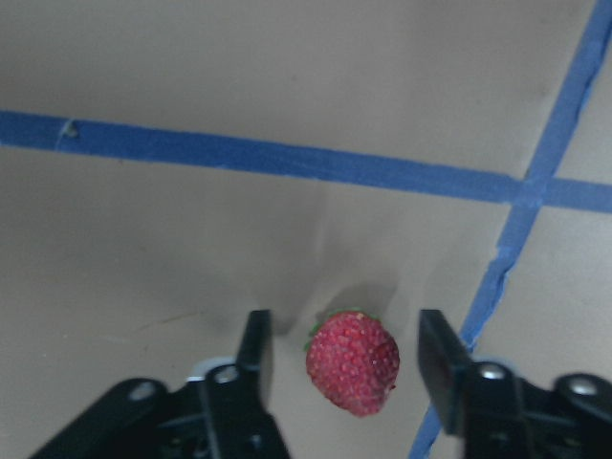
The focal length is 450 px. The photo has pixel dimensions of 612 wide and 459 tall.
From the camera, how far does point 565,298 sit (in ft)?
0.54

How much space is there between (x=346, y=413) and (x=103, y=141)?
0.448ft

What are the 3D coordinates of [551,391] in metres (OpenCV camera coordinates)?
(0.057, 0.039, 0.106)

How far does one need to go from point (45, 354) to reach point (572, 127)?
0.19 meters

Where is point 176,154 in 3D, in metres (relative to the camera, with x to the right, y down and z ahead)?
(-0.038, -0.021, 0.125)

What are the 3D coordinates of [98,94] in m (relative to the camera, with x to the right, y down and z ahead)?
(-0.056, -0.035, 0.116)

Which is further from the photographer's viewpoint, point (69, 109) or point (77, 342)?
point (77, 342)

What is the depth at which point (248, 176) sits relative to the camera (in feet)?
0.43

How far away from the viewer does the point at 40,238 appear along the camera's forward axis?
133 mm

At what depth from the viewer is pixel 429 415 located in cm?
18.8

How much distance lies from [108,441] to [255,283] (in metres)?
0.07

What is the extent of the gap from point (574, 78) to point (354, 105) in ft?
0.21

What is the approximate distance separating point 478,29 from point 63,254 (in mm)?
136

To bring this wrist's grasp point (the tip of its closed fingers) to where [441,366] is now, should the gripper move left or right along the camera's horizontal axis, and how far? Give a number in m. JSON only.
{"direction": "right", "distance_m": 0.023}

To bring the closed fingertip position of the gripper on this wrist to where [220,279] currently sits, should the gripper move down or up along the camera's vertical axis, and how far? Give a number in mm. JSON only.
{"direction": "up", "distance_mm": 22}

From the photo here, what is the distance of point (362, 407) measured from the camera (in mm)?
138

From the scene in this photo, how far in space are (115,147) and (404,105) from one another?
0.08 metres

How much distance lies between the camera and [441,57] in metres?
0.12

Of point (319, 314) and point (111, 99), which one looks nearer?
point (111, 99)

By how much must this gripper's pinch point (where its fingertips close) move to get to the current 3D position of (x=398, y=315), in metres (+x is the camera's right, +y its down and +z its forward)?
(0.019, -0.008, 0.001)

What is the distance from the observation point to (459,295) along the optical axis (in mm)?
159

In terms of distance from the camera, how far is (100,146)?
0.400ft

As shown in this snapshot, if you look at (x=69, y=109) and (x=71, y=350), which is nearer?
(x=69, y=109)

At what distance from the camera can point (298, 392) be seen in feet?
0.57

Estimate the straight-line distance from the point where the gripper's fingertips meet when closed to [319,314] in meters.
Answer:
0.01
